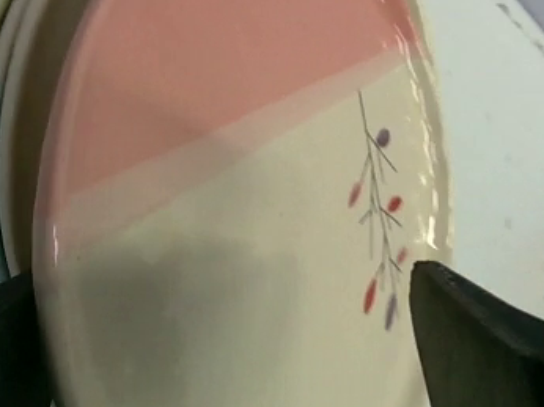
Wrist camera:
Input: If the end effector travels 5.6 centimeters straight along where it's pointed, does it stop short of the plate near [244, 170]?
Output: No.
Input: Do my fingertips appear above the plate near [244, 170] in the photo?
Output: No.
